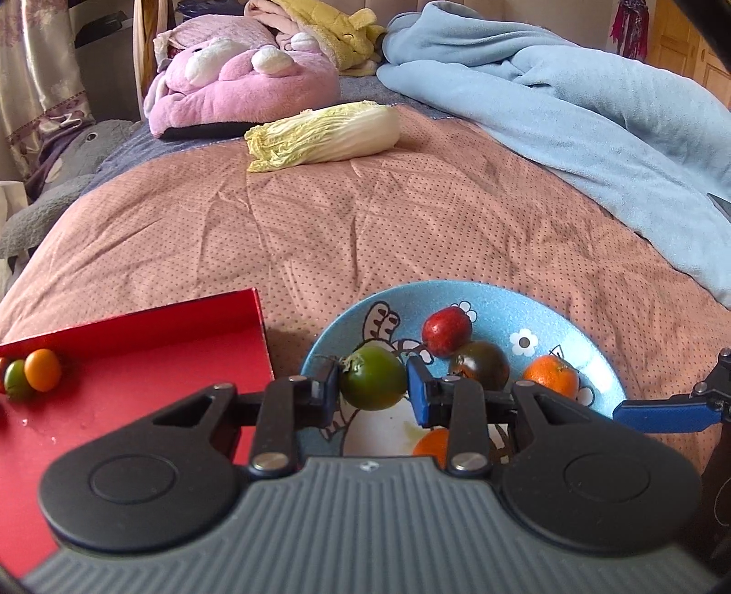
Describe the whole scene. A robot gripper holds a small green fruit or tomato above a round patterned dish, with a red tray to its left. They sit on a brown dotted cloth, with a leafy vegetable further back. Behind are soft toys and a bunched-up blanket.
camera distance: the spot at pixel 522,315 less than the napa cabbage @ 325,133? yes
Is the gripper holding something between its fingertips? Yes, it is holding a small round green item.
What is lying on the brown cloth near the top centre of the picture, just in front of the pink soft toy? A napa cabbage
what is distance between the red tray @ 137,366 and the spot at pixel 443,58 34.0 inches
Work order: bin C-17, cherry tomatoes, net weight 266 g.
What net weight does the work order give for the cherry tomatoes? 266 g
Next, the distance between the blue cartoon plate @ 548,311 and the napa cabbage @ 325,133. 13.2 inches
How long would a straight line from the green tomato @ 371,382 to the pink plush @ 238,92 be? 20.1 inches
